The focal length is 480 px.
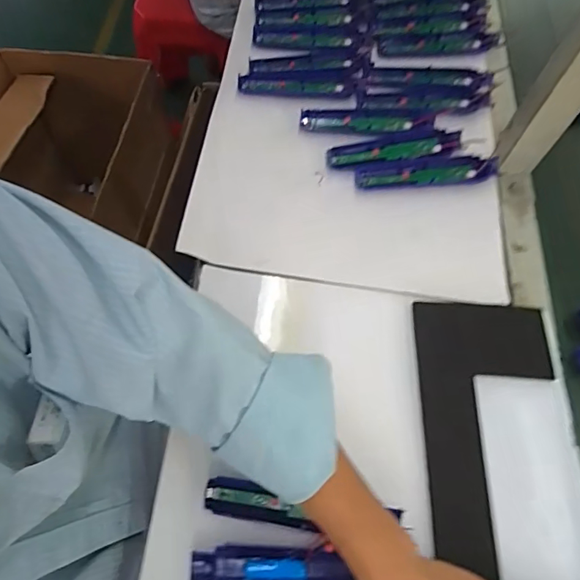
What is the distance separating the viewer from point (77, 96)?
1060 millimetres

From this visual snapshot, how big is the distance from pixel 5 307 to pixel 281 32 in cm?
60.9

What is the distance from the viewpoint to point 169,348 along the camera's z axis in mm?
309

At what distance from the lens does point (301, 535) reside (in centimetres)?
44.7

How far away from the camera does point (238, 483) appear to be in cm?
44.1

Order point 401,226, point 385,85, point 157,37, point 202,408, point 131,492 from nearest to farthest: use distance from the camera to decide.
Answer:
point 202,408, point 131,492, point 401,226, point 385,85, point 157,37

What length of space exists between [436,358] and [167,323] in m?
0.490

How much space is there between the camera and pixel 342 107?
0.631 metres

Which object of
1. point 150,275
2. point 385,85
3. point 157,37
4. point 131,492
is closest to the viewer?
point 150,275

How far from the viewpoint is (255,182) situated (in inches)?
23.86

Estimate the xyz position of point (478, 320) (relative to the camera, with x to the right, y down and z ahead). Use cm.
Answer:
(24.6, 3.9, 67.0)

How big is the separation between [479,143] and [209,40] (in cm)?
82.5

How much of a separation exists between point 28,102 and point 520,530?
121.8 cm

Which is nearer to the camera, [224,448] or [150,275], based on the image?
[150,275]

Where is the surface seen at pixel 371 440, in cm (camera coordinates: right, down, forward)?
(8.2, 15.6, 52.1)

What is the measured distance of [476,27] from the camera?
0.714m

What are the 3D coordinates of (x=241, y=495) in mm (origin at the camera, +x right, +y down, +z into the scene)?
(-45, 186, 441)

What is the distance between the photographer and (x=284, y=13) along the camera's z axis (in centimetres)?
70.1

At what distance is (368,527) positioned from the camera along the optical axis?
358 mm

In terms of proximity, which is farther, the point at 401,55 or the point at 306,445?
the point at 401,55

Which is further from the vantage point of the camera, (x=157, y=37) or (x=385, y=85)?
(x=157, y=37)

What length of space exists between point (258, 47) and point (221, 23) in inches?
19.30

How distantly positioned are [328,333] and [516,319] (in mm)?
265
